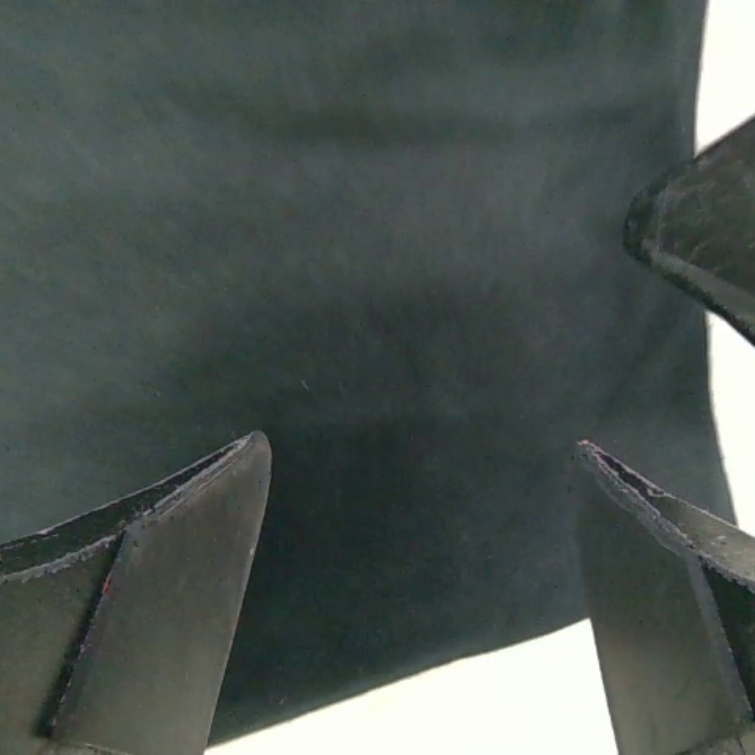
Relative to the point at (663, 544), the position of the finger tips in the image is higher.
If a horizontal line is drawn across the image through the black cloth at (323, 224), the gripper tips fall below it.
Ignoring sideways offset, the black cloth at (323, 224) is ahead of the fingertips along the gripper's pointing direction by 6.5 centimetres.
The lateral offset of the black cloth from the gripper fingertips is 2.9 centimetres left.
